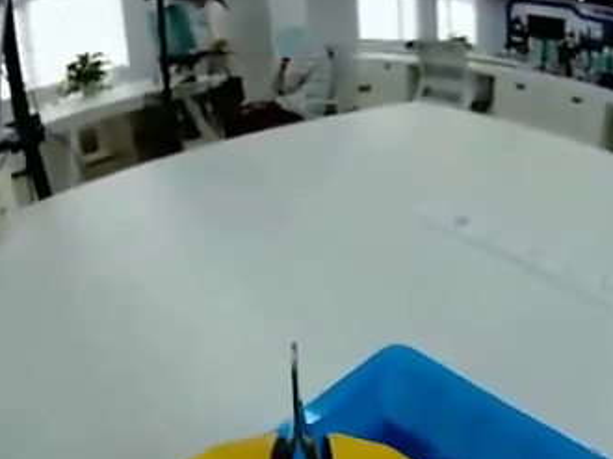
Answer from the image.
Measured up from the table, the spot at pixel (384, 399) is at 1.1 inches.
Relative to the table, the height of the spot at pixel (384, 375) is 1.7 inches.
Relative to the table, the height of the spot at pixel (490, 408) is 2.0 inches.
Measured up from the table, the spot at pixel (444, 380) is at 2.0 inches.
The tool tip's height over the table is 2.6 inches.
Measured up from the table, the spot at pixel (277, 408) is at 0.0 inches.
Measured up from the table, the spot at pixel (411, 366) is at 2.0 inches.
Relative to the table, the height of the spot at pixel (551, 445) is 1.9 inches.
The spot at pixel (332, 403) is 1.8 inches above the table.
